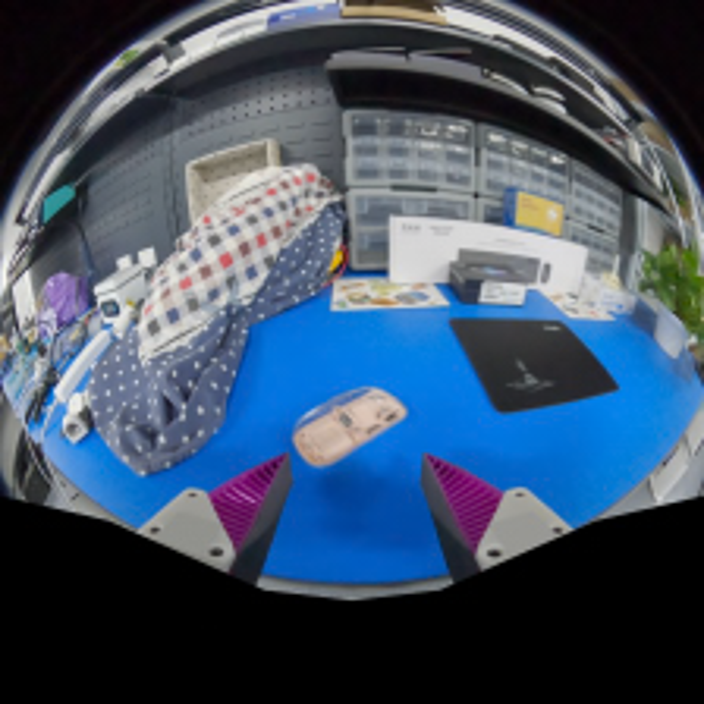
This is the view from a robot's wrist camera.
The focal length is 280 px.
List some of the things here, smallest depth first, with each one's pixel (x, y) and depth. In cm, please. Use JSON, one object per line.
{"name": "purple object", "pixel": [237, 501], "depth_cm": 9.7}
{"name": "checkered polka dot cloth", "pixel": [155, 413], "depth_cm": 25.7}
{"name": "black mouse pad", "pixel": [520, 363], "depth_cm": 33.3}
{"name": "checkered polka dot cloth", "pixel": [237, 243], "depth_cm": 37.8}
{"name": "yellow box", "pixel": [545, 215], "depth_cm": 44.3}
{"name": "black box", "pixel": [476, 275], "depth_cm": 47.2}
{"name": "sticker sheet", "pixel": [570, 306], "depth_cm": 48.8}
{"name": "white product box", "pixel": [422, 249], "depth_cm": 52.1}
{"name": "sticker sheet", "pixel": [350, 293], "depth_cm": 52.9}
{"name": "beige storage basket", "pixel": [209, 177], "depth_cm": 58.9}

